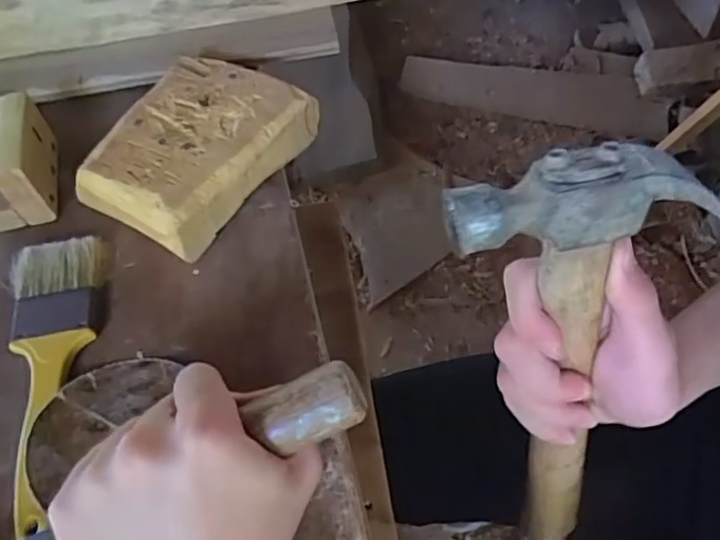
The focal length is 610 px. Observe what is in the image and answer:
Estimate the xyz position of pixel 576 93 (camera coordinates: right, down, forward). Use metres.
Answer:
(0.504, -0.411, 1.406)

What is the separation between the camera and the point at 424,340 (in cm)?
116.7

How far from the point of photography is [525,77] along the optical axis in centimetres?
145.1

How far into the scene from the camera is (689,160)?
1.31 m

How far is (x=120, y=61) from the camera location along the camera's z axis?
1.531 feet

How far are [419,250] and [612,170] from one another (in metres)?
1.01

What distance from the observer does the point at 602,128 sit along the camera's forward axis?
1.38 m

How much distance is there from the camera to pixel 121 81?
0.46 meters

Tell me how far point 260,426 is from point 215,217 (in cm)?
15.4

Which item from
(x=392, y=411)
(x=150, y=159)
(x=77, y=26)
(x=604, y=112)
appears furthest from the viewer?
(x=604, y=112)

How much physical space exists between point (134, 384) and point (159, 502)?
0.12 metres

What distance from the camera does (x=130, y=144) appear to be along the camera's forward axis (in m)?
0.38

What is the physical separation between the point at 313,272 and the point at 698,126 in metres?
0.93

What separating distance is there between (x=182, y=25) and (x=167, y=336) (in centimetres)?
26.5

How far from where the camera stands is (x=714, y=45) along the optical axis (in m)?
1.14

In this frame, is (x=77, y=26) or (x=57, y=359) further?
(x=77, y=26)

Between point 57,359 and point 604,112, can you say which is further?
point 604,112

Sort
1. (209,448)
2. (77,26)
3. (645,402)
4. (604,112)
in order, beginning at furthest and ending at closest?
(604,112) > (77,26) > (645,402) > (209,448)

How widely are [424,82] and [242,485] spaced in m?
1.36

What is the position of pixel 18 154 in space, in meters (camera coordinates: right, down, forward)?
(-0.203, -0.068, 0.367)

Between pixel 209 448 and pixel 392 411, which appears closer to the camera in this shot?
pixel 209 448

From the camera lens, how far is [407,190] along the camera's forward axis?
134.2 cm

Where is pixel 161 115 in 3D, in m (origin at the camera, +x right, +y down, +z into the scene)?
(-0.126, -0.098, 0.390)
